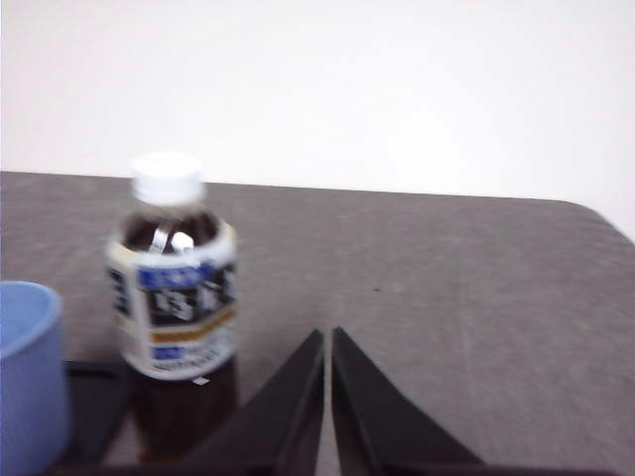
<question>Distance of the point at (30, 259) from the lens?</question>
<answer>498 millimetres from the camera.</answer>
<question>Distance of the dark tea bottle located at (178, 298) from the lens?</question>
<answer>211 millimetres from the camera.</answer>
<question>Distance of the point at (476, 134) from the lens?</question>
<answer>688 millimetres from the camera.</answer>
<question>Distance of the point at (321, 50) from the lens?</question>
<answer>634 millimetres from the camera.</answer>
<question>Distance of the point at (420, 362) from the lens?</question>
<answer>391 millimetres from the camera.</answer>
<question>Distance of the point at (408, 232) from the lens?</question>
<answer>611 millimetres from the camera.</answer>
